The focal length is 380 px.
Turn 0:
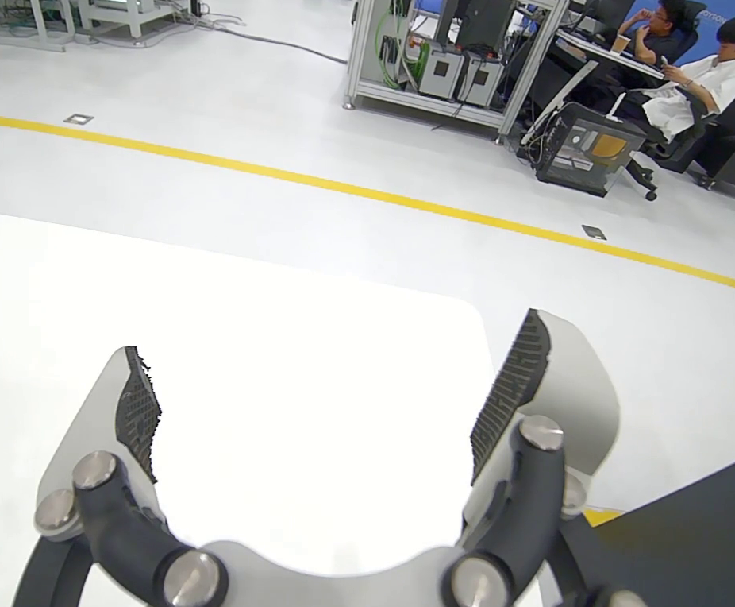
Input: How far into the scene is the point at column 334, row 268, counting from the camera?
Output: 152 cm
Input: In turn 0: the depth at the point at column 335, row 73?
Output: 325 cm
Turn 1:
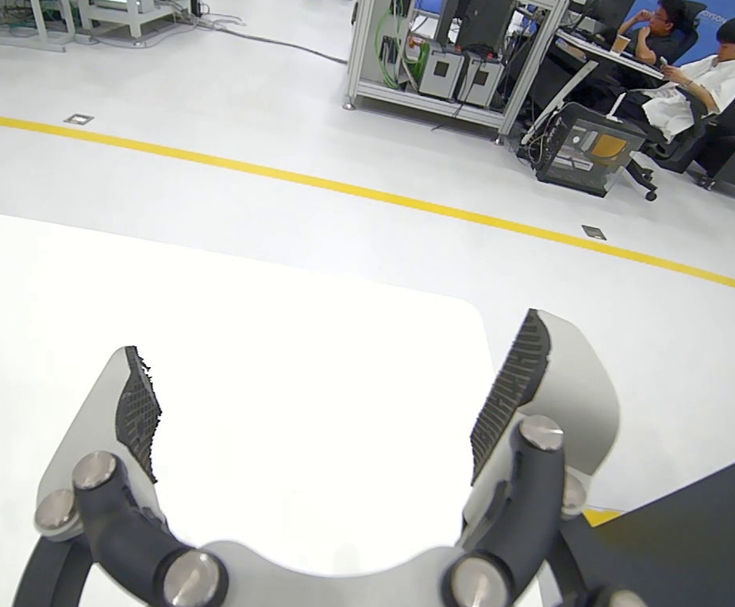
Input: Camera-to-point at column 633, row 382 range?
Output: 141 cm
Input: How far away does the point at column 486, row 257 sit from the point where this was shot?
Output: 177 cm
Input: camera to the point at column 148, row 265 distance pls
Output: 43 cm
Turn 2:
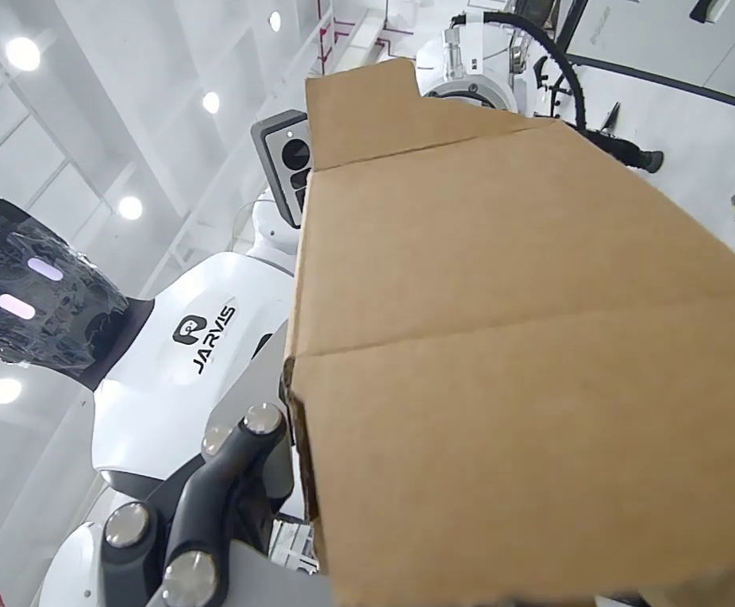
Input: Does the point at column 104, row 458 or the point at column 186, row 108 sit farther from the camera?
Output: the point at column 186, row 108
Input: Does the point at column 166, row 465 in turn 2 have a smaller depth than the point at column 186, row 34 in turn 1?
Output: yes
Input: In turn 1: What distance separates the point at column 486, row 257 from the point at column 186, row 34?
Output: 348 cm
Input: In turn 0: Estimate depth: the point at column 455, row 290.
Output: 157 cm
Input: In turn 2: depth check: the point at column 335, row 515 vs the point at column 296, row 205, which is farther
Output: the point at column 296, row 205
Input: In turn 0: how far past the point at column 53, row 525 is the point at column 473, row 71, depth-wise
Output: 247 cm
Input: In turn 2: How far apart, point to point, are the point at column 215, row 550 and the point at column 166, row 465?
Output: 32 cm
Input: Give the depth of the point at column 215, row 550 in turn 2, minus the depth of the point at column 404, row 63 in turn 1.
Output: -255 cm
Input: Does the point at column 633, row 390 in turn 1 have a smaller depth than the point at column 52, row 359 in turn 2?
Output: no
